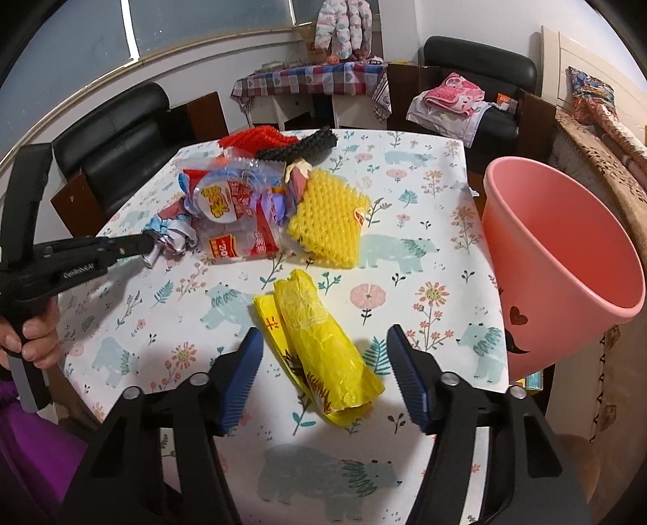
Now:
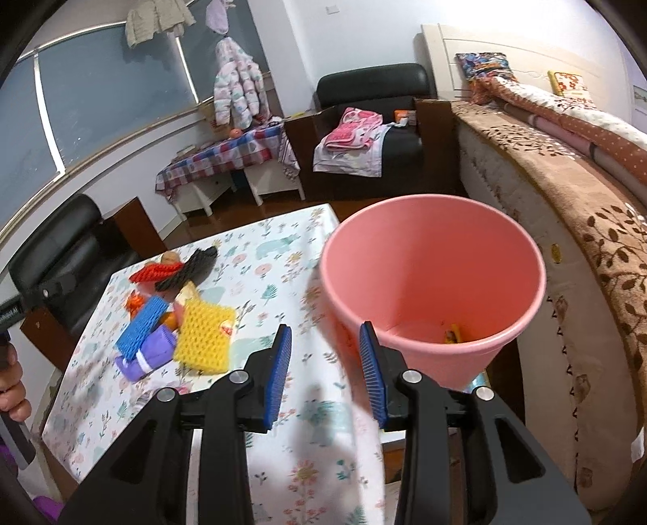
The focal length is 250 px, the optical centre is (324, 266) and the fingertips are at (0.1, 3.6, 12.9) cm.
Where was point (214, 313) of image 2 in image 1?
[348, 195]
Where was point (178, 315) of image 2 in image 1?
[296, 185]
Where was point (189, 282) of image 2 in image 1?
[301, 160]
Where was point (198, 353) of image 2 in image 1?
[325, 231]
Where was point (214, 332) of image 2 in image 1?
[346, 214]
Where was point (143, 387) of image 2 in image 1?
[207, 267]
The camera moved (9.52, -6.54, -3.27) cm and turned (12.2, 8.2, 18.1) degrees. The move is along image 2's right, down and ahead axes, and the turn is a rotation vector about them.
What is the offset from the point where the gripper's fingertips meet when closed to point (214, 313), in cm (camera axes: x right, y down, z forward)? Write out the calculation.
Match in image 1: (348, 195)
Lens distortion: too large to triangulate
Depth by eye: about 24.5 cm
Right of the camera: about -11.8 cm
Down from the camera: about 5.1 cm
From the fingertips = (right, down, depth) - fingertips = (-11.8, 5.1, 24.5) - (0.1, 3.6, 12.9) = (-11.9, 1.5, 11.6) cm
Between the fingers? no
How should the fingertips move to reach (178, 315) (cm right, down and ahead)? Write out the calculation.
Match in image 1: (296, 185)
Lens distortion: too large to triangulate
Depth by eye: about 23.6 cm
Right of the camera: about -16.1 cm
Down from the camera: about 5.4 cm
From the fingertips = (right, down, depth) - fingertips = (-16.1, 5.4, 23.6) - (0.1, 3.6, 12.9) = (-16.2, 1.8, 10.7) cm
Between the fingers? no
